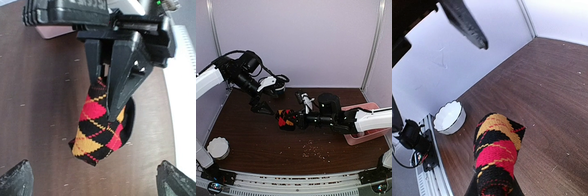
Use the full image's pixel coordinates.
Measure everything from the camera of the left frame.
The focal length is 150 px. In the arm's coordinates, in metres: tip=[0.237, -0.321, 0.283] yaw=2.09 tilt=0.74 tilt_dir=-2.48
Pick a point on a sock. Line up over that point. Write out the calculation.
Sock: pixel (100, 129)
Where the gripper would land: (101, 160)
Offset right in the picture ~ 0.001 m
Offset up in the picture ~ 0.032 m
Picture right, in the arm's axes = (cos(yaw), sin(yaw)) = (cos(2.09), sin(2.09)) = (-0.496, 0.868)
Picture up, in the arm's axes = (-sin(yaw), cos(yaw)) = (-0.868, -0.496)
Move = offset right * picture right + offset up * picture up = 0.001 * (-0.496, 0.868) + 0.032 * (-0.868, -0.496) = (-0.028, -0.015) m
Goal = tip + move = (0.237, -0.321) + (-0.028, -0.015) = (0.209, -0.336) m
Distance to move = sqrt((-0.028)**2 + (-0.015)**2) = 0.032 m
Lined up before moving (within 0.02 m)? 0.032 >= 0.02, so no
